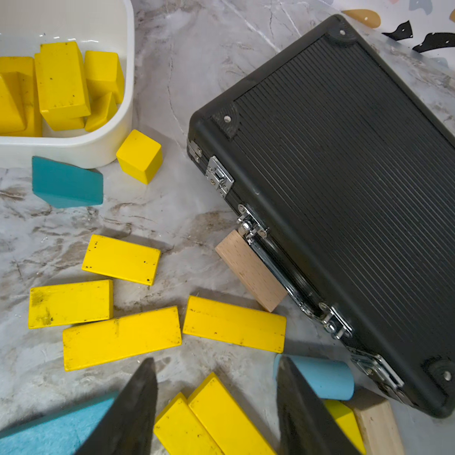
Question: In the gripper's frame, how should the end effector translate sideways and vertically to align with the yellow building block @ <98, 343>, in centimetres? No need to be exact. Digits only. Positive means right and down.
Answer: (-10, 8)

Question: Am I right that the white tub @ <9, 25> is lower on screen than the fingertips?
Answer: no

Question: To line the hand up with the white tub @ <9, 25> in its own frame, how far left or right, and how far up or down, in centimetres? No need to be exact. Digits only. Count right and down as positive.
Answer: (-21, -14)

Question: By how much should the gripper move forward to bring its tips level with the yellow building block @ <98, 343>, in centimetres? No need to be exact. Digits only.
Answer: 8

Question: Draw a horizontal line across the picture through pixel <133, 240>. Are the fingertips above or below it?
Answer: below

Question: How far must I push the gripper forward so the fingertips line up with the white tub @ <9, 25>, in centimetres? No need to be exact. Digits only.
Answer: 24

